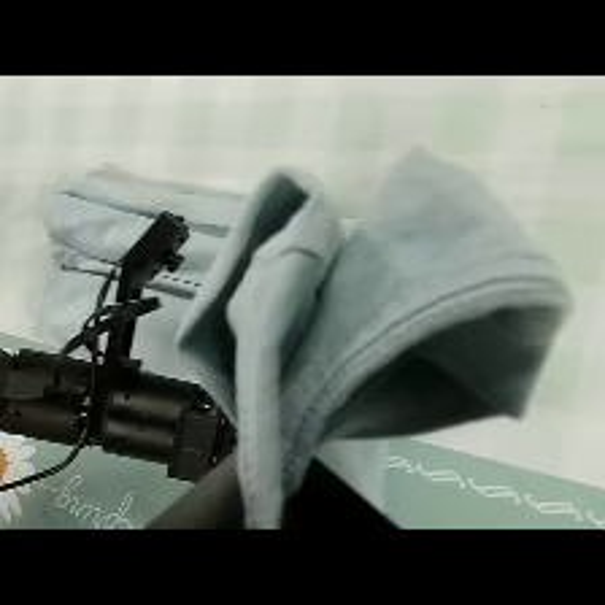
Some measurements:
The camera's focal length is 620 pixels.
Quick one: depth of the surface at <268, 174>?
[a] 105 cm
[b] 49 cm
Answer: b
Check: the surface at <66, 252> nearer than 30 cm to camera?
[a] No
[b] Yes
Answer: a
closer to camera: the surface at <538, 484> or the surface at <95, 479>?
[a] the surface at <538, 484>
[b] the surface at <95, 479>
Answer: a
Between the surface at <66, 449> and the surface at <514, 163>, what's closest to the camera?
[a] the surface at <66, 449>
[b] the surface at <514, 163>
Answer: b
Camera distance of the surface at <487, 101>?
[a] 41 cm
[b] 21 cm
Answer: a
